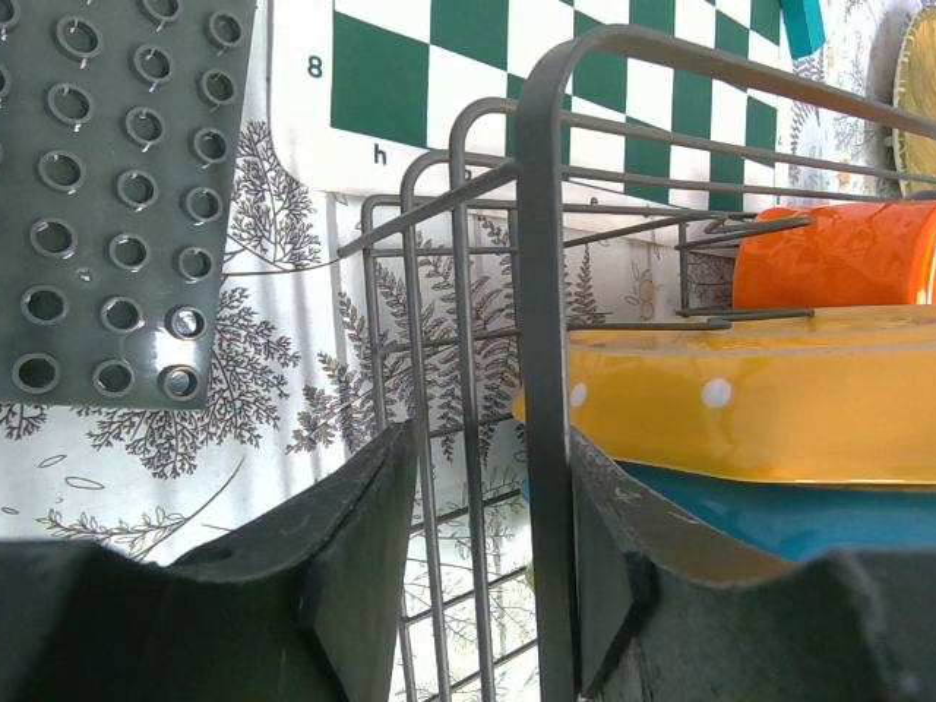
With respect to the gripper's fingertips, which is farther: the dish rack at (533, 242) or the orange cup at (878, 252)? orange cup
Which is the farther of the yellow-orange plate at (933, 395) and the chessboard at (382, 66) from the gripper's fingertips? chessboard
